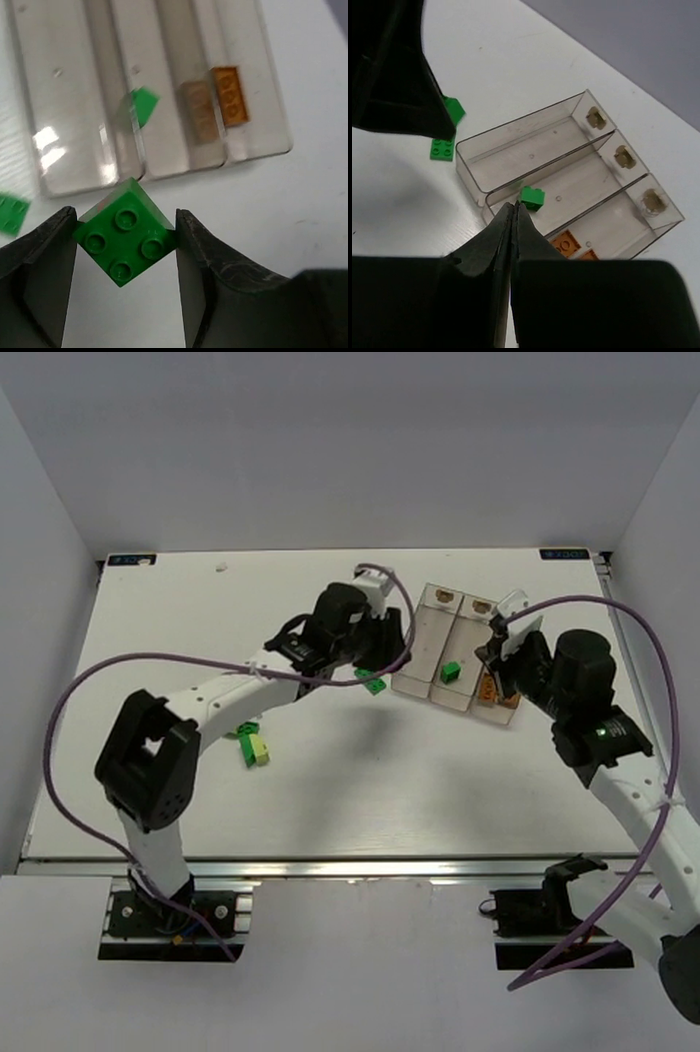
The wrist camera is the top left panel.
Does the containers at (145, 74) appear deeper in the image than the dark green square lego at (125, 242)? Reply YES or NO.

YES.

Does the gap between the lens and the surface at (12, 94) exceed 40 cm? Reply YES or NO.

NO.

